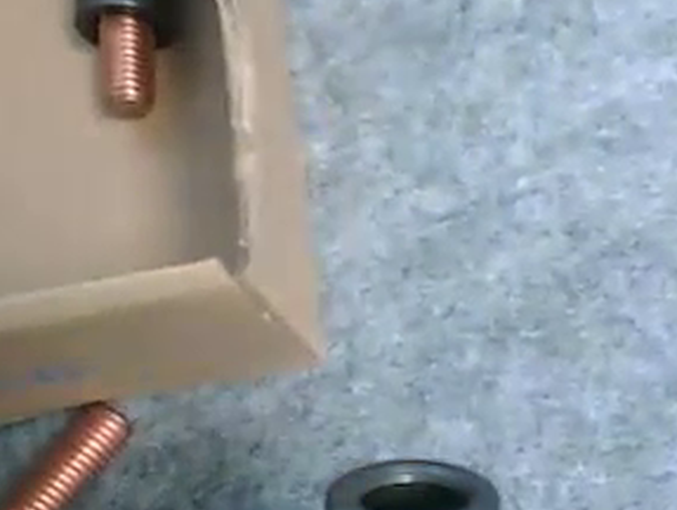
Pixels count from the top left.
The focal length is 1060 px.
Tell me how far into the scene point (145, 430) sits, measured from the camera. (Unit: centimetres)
Close to 19.7 centimetres.
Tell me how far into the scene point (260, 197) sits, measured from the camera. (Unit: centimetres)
Close to 15.7 centimetres.
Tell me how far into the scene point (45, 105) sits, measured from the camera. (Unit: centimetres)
Close to 22.1 centimetres.
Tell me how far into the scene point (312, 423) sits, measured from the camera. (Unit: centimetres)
Close to 19.0 centimetres.
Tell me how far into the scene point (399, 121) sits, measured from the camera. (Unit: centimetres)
Close to 20.4 centimetres.
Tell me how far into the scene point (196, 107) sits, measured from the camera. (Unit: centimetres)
Close to 21.3 centimetres.
